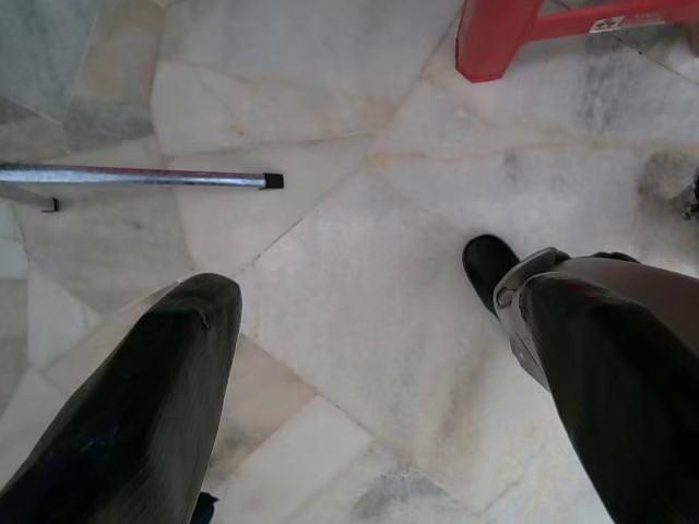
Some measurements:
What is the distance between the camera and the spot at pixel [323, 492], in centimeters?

Roughly 67.9 cm.

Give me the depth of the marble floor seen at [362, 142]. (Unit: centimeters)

Estimated at 62.6 cm.

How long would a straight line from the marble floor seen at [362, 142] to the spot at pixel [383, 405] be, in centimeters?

Close to 38.3 cm.

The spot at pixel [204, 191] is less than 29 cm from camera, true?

No

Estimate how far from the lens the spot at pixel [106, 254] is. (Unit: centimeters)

Roughly 71.6 cm.

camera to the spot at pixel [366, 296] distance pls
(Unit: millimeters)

Roughly 642 mm.

